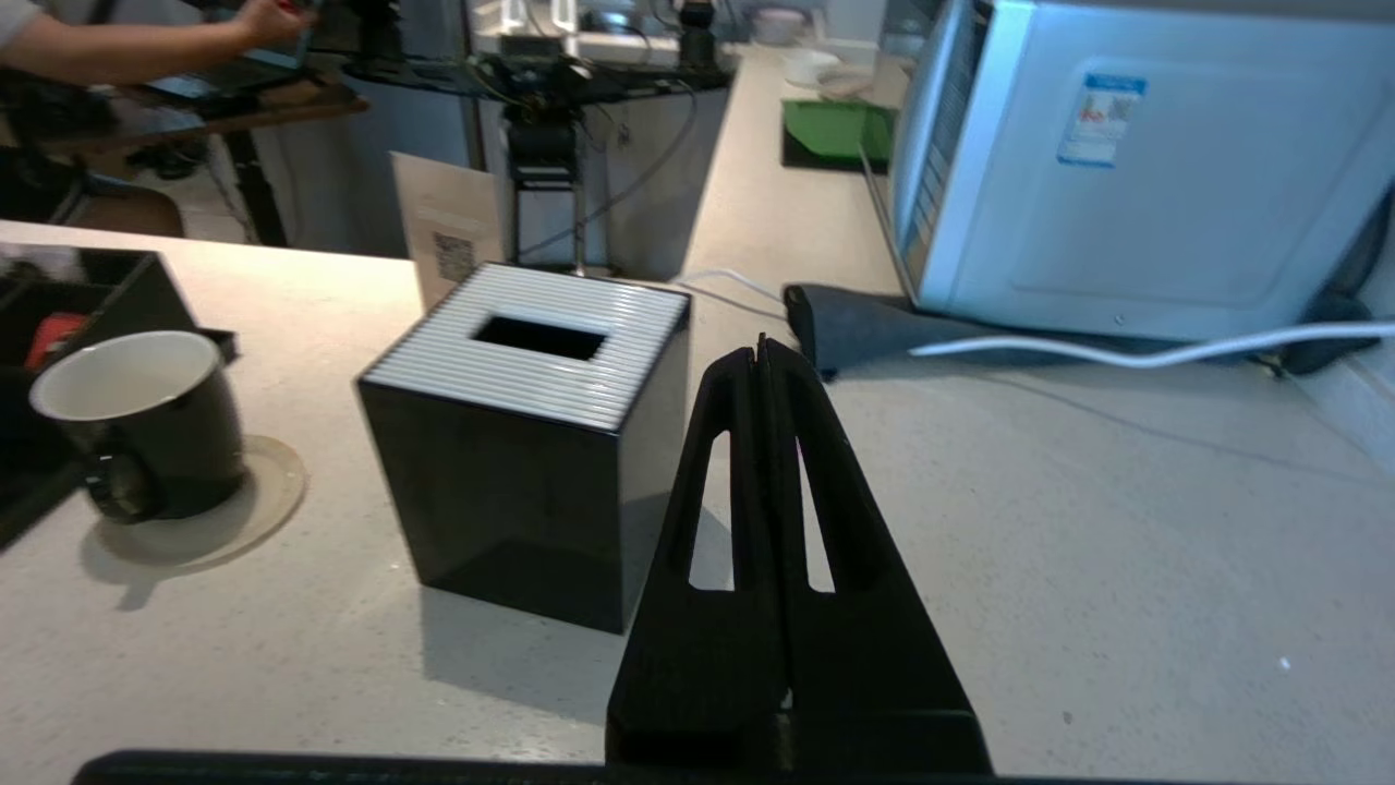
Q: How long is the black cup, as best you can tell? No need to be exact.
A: 12 centimeters.
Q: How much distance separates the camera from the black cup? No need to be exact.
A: 38 centimeters.
